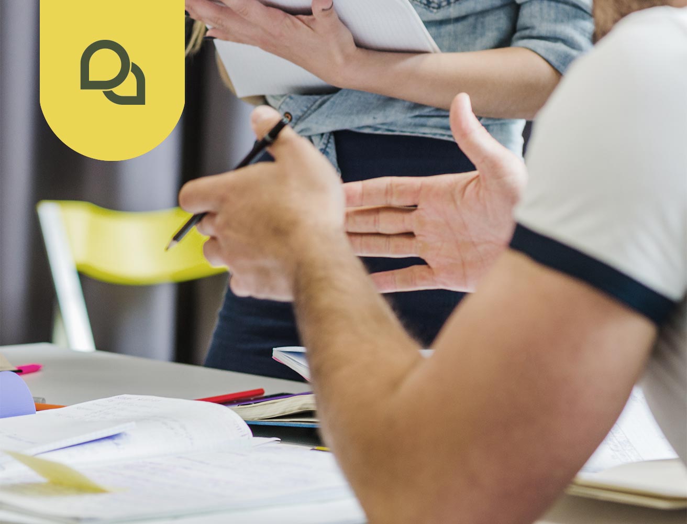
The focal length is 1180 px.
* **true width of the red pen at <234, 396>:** 9 mm
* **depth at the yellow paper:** 942 mm
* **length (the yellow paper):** 86 mm
